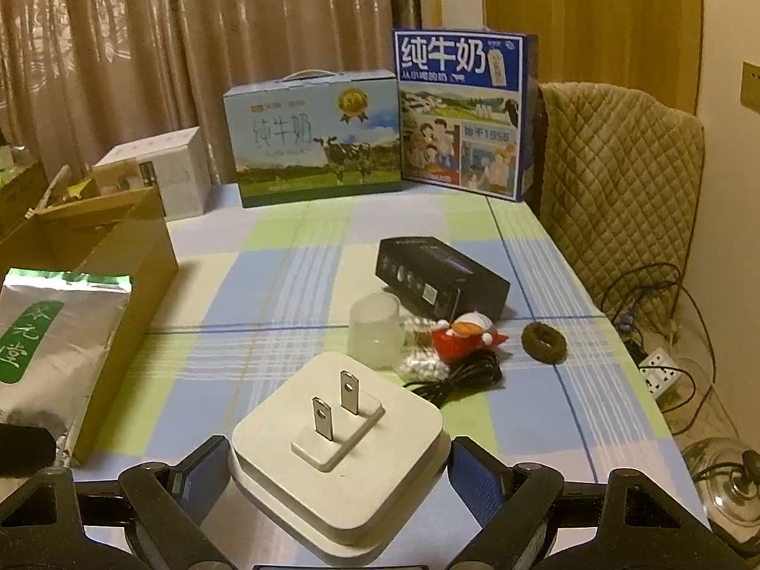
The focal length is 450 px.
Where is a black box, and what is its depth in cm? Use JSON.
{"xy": [439, 283], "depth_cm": 41.2}
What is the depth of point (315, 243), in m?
0.61
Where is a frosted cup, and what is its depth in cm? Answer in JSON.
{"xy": [376, 337], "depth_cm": 41.7}
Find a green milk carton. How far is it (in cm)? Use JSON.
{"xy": [323, 135], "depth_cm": 65.7}
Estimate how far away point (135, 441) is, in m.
0.36
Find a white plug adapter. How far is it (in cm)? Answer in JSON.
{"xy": [342, 450], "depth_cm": 11.9}
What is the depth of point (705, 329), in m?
0.72
